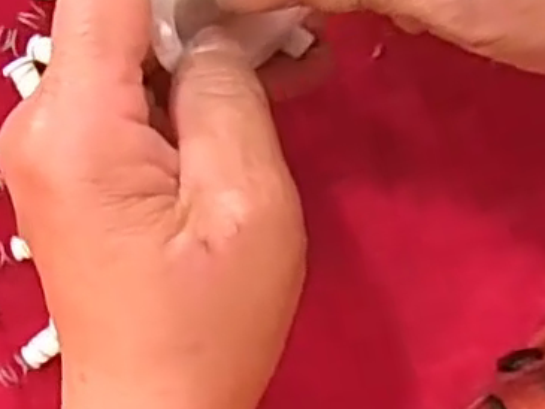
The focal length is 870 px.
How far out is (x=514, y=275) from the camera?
0.276m

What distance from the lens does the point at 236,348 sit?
0.600 ft

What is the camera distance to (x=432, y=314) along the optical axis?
27.5cm

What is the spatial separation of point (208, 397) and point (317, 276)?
0.099 m

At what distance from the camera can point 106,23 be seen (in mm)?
176

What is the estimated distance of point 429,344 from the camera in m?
0.275

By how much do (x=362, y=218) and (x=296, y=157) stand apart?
0.090ft

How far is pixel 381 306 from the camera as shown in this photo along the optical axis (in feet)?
0.904

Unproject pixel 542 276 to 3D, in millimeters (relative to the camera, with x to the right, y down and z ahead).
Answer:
(79, 21, 276)

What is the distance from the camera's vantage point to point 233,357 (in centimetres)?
18.4

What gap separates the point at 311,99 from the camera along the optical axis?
0.272m

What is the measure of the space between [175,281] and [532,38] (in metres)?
0.087

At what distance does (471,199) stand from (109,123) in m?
0.141

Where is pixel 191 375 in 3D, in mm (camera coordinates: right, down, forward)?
(-17, 34, 179)

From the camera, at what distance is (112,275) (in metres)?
0.173

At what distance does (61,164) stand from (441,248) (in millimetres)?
142

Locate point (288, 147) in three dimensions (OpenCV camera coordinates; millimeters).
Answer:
(5, -18, 272)

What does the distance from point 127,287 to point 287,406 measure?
0.117 m
